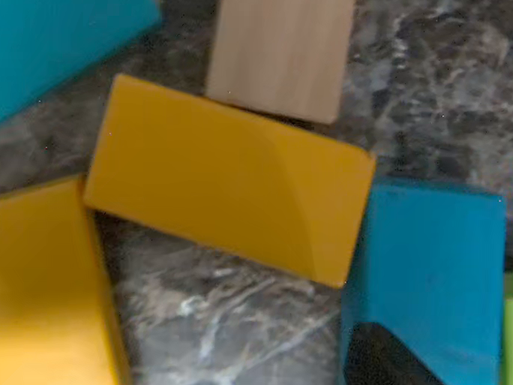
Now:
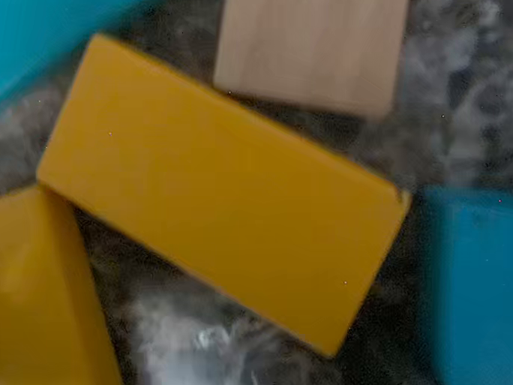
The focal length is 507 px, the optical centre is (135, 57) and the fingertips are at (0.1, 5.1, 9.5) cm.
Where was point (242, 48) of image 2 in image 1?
[229, 69]
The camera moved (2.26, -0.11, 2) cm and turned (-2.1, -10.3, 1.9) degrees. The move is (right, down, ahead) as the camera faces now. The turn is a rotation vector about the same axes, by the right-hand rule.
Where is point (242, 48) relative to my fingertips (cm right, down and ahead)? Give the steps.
In image 1: (229, 69)
Lens distortion: small
With the camera's turn undone = (229, 69) rotated by (2.1, 10.3, -1.9) degrees = (328, 46)
Disparity in x = 328 - 242 = 86 px
Pixels from centre = 328 - 135 = 193 px
Depth = (focal length * move right - pixels from centre * move ahead) / disparity = (507 * 2.26 - 193 * 2) / 86 = (1145.82 - 386) / 86 = 759.82 / 86 = 8.8 cm
Right of the camera = (x - centre x) * depth / focal length = (242 - 135) * 8.8 / 507 = 1.9 cm
Down from the camera = (y - centre y) * depth / focal length = (48 - 57) * 8.8 / 507 = -0.2 cm
From the fingertips = (right, down, depth) - fingertips = (1.9, -0.2, 8.8) - (0.1, 5.1, 9.5) = (1.8, -5.3, -0.7) cm
Between the fingers? no
